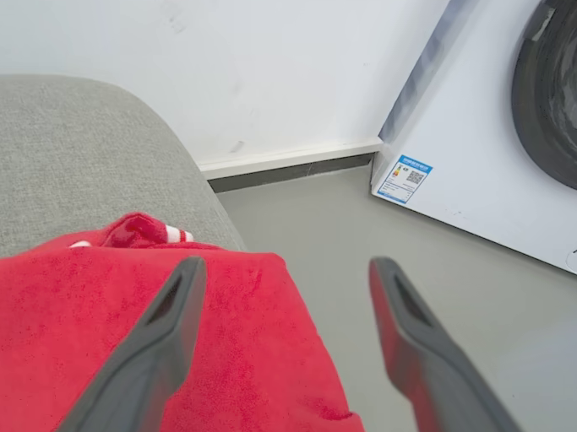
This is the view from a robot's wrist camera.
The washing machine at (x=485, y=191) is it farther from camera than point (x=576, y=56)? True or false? True
